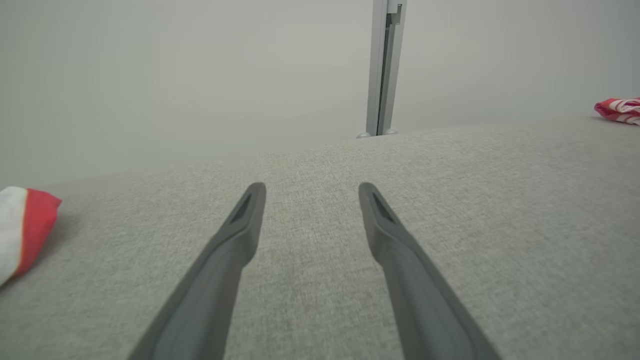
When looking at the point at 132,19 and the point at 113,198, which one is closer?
the point at 113,198

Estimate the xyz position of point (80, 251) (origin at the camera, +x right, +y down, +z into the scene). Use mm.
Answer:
(-148, 47, 145)

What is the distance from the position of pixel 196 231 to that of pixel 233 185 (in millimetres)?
55

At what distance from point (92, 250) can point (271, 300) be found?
0.404 ft

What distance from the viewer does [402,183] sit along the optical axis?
0.604ft

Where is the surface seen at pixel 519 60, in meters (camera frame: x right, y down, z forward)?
(0.477, -0.276, 0.564)

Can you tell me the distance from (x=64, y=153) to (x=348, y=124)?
61.8 centimetres

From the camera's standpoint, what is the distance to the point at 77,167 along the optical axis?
513 millimetres

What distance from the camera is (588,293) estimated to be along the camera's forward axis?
3.96 inches

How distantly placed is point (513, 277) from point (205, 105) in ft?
1.77

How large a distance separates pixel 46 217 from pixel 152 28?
406mm

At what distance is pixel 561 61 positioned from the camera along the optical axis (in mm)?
583

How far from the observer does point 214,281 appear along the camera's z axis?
0.216 feet

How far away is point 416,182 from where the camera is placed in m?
0.18

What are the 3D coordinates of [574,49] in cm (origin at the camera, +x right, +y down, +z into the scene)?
(63.4, -31.5, 56.9)

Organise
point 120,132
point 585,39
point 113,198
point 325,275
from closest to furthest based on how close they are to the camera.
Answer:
point 325,275
point 113,198
point 120,132
point 585,39

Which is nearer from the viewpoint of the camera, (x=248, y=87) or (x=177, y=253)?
(x=177, y=253)

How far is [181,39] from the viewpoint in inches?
16.93

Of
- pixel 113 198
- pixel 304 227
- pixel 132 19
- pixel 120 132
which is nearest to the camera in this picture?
pixel 304 227

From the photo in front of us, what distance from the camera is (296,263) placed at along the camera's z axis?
127mm

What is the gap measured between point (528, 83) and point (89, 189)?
0.87m

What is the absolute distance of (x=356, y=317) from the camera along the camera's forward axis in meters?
0.10
